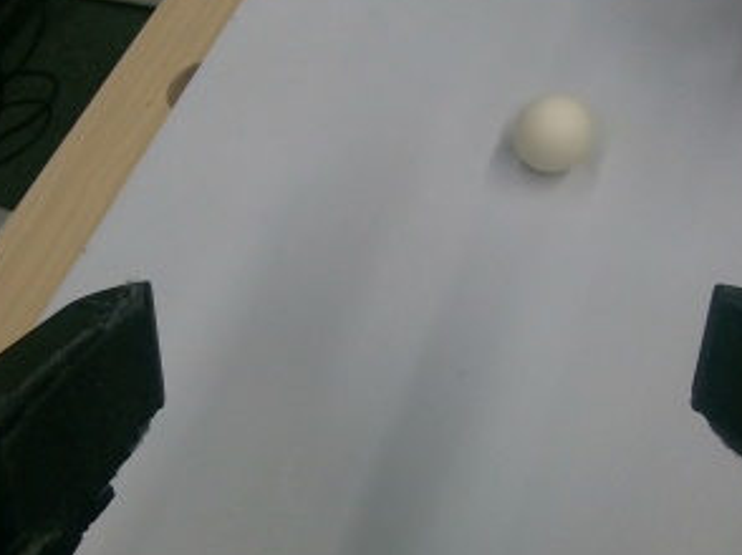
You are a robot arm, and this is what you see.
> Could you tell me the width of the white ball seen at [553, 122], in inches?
1.6 in
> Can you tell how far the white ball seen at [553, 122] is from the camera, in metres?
0.272 m
